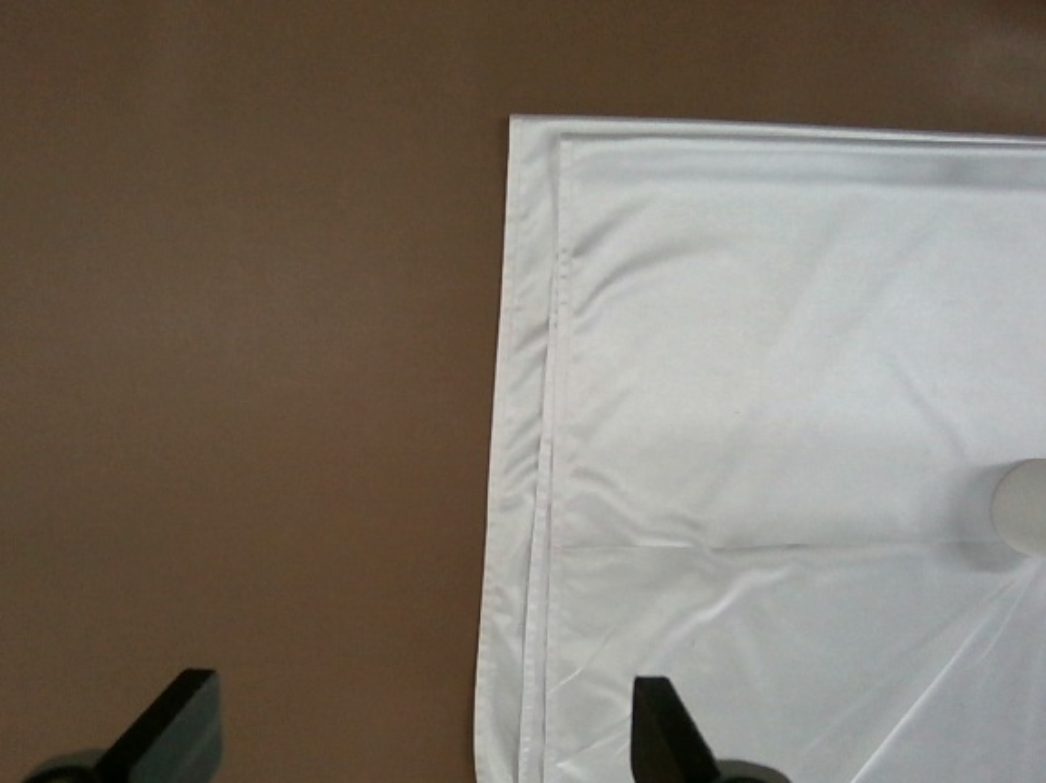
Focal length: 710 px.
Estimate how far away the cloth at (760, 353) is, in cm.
63.6
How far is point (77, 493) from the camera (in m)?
0.630
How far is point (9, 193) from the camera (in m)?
0.603
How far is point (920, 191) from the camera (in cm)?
59.5
